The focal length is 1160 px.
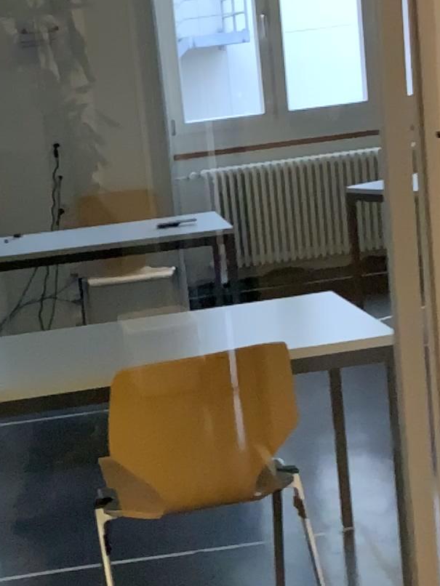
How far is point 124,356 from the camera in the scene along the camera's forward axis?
2.90m

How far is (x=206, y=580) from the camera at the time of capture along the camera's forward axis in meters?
3.27

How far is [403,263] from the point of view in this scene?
1.94 metres

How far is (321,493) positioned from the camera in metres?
3.59

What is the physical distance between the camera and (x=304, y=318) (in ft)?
9.61

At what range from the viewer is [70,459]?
4.50 meters

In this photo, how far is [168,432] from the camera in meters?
2.56

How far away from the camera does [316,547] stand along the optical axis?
11.1ft
